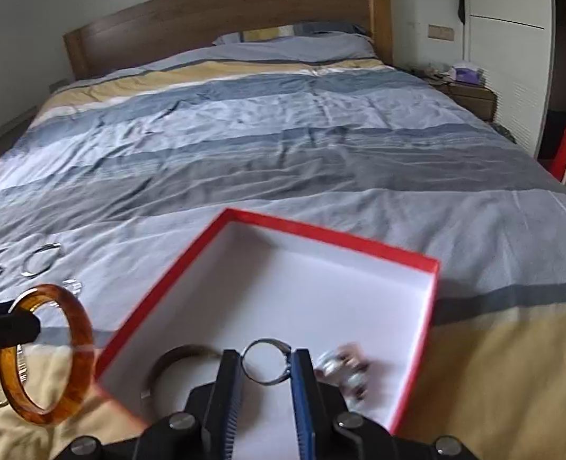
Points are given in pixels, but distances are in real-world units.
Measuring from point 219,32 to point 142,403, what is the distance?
179.9 centimetres

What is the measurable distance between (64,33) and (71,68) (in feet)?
0.86

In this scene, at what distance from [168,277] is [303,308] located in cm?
11.8

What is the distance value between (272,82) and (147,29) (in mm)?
1072

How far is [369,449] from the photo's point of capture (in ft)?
0.20

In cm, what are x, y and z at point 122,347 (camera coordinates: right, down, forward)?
(-12.7, 9.0, 22.2)

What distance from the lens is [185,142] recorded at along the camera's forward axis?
630mm

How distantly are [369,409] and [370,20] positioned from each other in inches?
72.56

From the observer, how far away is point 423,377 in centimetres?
19.6

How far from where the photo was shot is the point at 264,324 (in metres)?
0.26

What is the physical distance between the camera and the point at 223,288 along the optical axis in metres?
0.29

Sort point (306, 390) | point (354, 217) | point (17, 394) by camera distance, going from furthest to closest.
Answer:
1. point (354, 217)
2. point (17, 394)
3. point (306, 390)

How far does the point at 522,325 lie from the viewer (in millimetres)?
211

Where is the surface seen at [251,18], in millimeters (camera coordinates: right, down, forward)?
(-148, -1141, 1476)

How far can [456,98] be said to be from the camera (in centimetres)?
137.1

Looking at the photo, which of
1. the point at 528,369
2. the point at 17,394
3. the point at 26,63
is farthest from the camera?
the point at 26,63

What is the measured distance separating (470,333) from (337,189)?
23.9 centimetres

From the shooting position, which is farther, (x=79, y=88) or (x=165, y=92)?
(x=79, y=88)

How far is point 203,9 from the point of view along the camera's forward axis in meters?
1.43

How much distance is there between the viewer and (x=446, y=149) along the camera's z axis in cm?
50.5

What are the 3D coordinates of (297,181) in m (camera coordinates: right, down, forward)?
(0.019, -0.064, 0.430)

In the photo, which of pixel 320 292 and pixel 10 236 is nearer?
pixel 320 292
